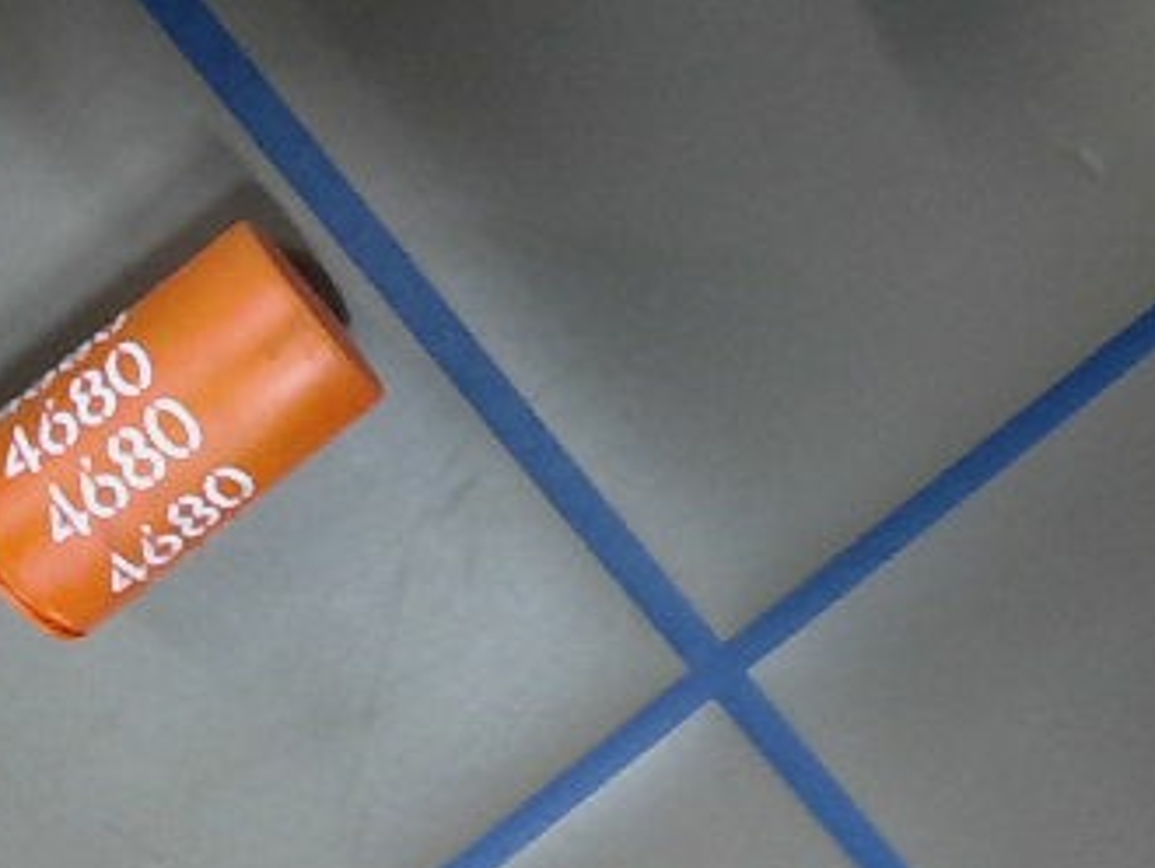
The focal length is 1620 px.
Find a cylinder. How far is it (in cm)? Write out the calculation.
Pixel: (229, 376)
Edge pixels: (84, 348), (226, 526)
Apparent size = √((226 − 84)² + (526 − 348)²) = 228 px
Physical size ≈ 4.4 cm
Distance = focal length × physical size ÷ apparent size = 1620 × 4.4 ÷ 228 = 31.3 cm
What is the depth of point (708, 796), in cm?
40.3
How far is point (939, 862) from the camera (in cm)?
42.1
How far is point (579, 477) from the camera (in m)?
0.373
